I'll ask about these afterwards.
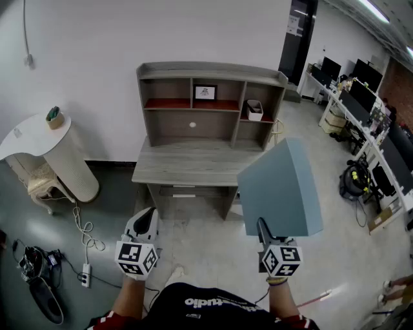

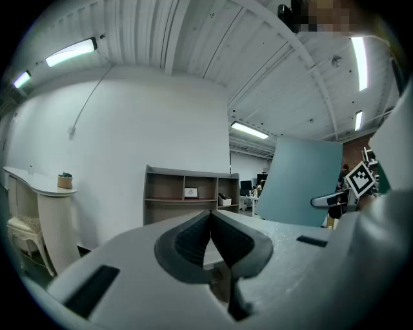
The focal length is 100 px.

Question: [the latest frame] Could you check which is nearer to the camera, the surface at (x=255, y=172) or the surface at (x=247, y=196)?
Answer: The surface at (x=247, y=196)

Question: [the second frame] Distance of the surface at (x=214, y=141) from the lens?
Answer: 111.6cm

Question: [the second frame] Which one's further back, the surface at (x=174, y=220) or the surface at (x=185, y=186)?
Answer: The surface at (x=185, y=186)

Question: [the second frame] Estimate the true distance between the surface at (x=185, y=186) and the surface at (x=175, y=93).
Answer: 113.5cm

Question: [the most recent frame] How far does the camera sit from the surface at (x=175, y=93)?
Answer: 103.7cm

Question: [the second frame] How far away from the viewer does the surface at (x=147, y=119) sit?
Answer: 85.7cm

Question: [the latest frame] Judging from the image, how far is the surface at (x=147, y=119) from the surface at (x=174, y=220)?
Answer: 109.9cm

